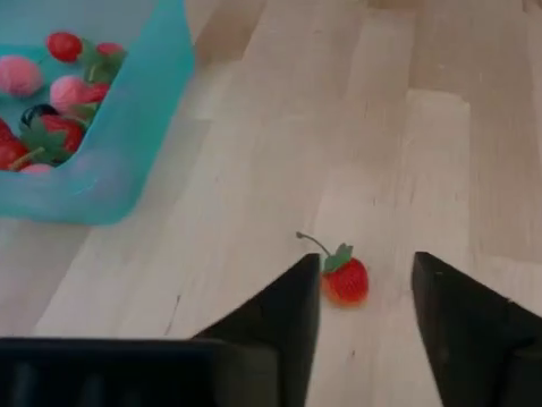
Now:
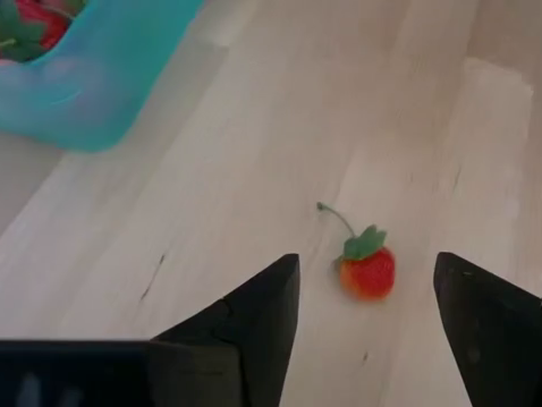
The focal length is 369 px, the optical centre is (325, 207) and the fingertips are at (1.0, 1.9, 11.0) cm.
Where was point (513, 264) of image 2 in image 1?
[469, 256]
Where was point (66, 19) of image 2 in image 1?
[82, 125]
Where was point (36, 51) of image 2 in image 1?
[61, 153]
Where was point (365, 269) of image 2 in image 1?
[340, 279]
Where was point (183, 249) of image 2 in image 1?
[194, 288]
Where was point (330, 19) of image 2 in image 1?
[290, 80]
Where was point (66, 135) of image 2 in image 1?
[90, 214]
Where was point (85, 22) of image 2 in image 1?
[98, 124]
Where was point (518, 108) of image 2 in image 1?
[459, 124]
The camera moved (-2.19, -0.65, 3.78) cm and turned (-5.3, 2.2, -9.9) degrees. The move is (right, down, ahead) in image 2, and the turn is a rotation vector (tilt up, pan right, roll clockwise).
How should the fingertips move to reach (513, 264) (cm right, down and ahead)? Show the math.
In image 1: (469, 256)
Lens distortion: small
Without the rotation = (469, 256) rotated by (5.3, -2.2, 9.9) degrees = (444, 243)
Disparity in x = 444 - 513 = -69 px
Pixels from centre = 444 - 325 = 119 px
Depth = (focal length * move right - pixels from centre * move ahead) / disparity = (369 * (-2.19) - 119 * 3.78) / (-69) = (-808.11 - 449.82) / (-69) = -1257.93 / (-69) = 18.2 cm
Right of the camera = (x - centre x) * depth / focal length = (513 - 325) * 18.2 / 369 = 9.3 cm
Down from the camera = (y - centre y) * depth / focal length = (264 - 207) * 18.2 / 369 = 2.8 cm
Offset = (right, down, depth) - fingertips = (9.3, 2.8, 18.2) - (1.0, 1.9, 11.0) = (8.3, 0.9, 7.2) cm
Between the fingers? no
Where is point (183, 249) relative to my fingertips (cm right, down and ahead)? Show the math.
In image 1: (194, 288)
Lens distortion: small
Without the rotation = (194, 288) rotated by (5.3, -2.2, 9.9) degrees = (171, 229)
Disparity in y = 229 - 249 = -20 px
Pixels from centre = 229 - 207 = 22 px
Depth = (focal length * move down - pixels from centre * move ahead) / disparity = (369 * (-0.65) - 22 * 3.78) / (-20) = (-239.85 - 83.16) / (-20) = -323.01 / (-20) = 16.2 cm
Right of the camera = (x - centre x) * depth / focal length = (183 - 325) * 16.2 / 369 = -6.2 cm
Down from the camera = (y - centre y) * depth / focal length = (249 - 207) * 16.2 / 369 = 1.8 cm
Offset = (right, down, depth) - fingertips = (-6.2, 1.8, 16.2) - (1.0, 1.9, 11.0) = (-7.2, -0.1, 5.2) cm
Between the fingers? no
